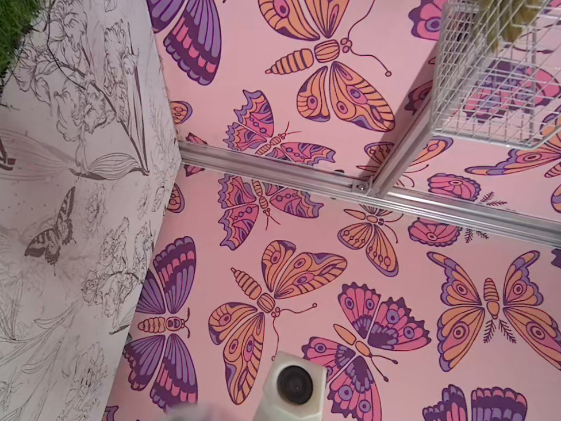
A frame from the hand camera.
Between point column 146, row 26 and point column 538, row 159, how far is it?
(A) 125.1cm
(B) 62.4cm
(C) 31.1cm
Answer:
B
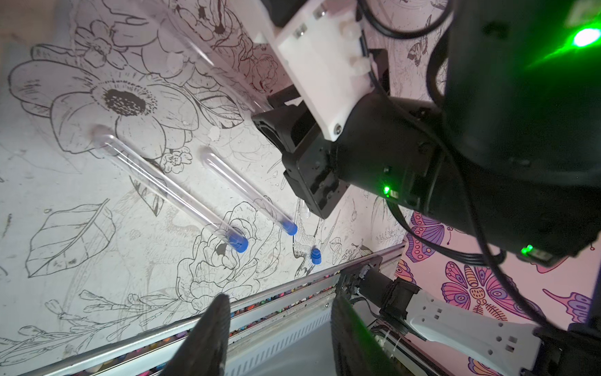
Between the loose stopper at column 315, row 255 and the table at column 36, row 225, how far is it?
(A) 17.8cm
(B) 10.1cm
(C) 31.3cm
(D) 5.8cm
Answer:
C
